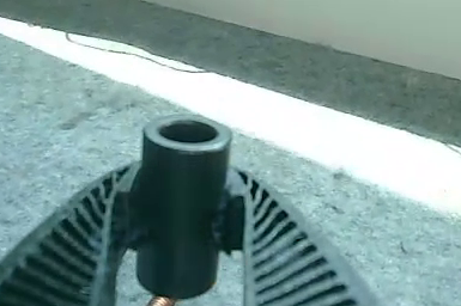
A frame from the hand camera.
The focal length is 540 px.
width across the sleeve located at (187, 170): 1.9 centimetres.
the sleeve located at (187, 170) measured length: 4.0 centimetres.
